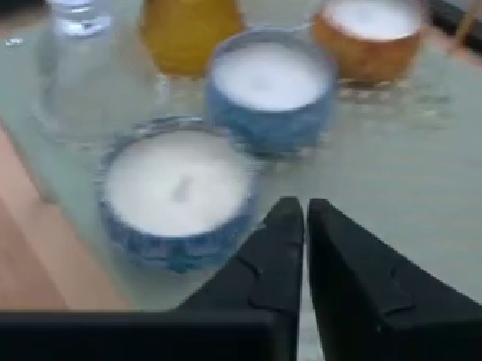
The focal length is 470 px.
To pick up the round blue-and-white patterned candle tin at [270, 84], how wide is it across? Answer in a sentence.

The true width of the round blue-and-white patterned candle tin at [270, 84] is 6.0 cm.

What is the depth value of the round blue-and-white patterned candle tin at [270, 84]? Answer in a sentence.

The scene depth at the round blue-and-white patterned candle tin at [270, 84] is 22.2 cm.

